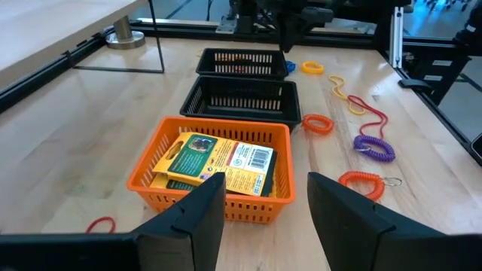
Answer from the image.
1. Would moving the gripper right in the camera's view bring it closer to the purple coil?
yes
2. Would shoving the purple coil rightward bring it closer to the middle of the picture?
no
